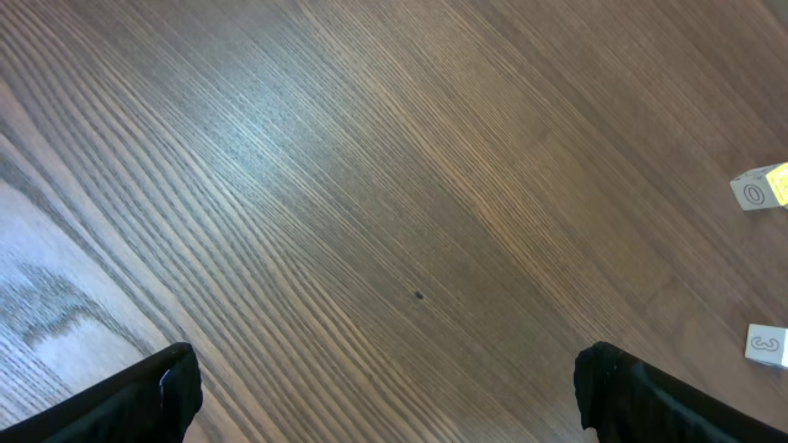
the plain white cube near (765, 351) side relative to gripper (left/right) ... right
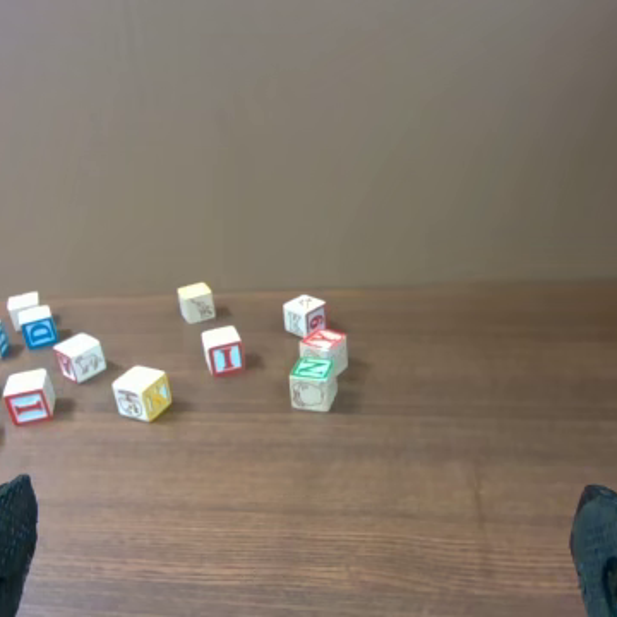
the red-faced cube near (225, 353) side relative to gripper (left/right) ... left
